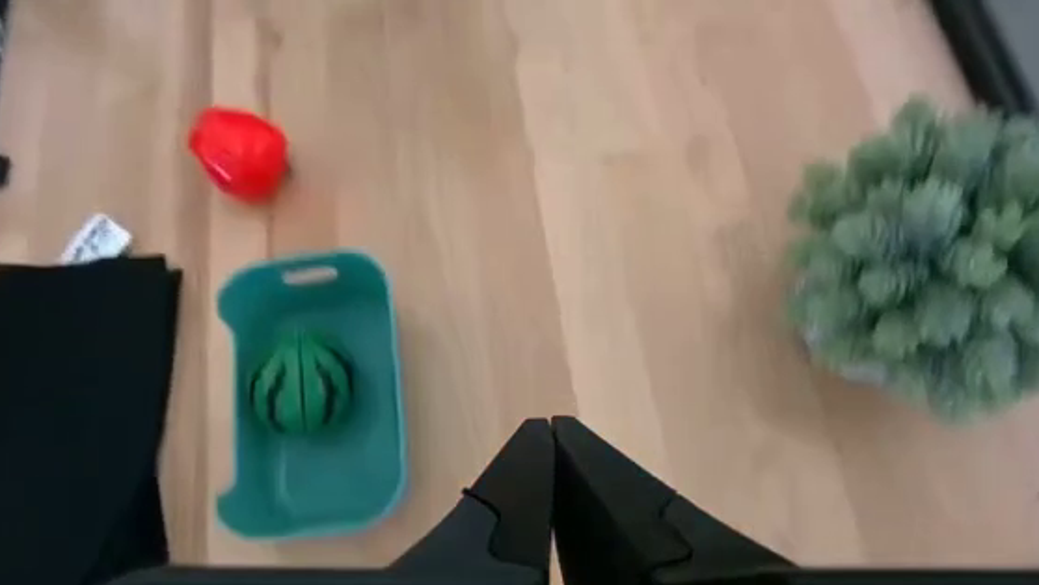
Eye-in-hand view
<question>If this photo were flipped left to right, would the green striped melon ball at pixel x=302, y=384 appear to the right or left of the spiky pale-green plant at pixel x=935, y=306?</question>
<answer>right</answer>
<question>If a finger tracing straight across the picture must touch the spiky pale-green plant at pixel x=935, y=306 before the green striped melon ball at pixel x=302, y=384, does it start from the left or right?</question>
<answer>right</answer>
